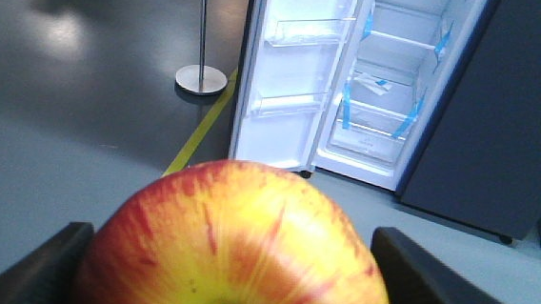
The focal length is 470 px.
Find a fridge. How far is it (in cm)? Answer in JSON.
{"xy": [366, 17], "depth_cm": 166.2}
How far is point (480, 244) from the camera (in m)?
1.820
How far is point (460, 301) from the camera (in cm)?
8.4
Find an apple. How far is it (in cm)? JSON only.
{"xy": [229, 275], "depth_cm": 9.0}
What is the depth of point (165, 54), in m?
2.702
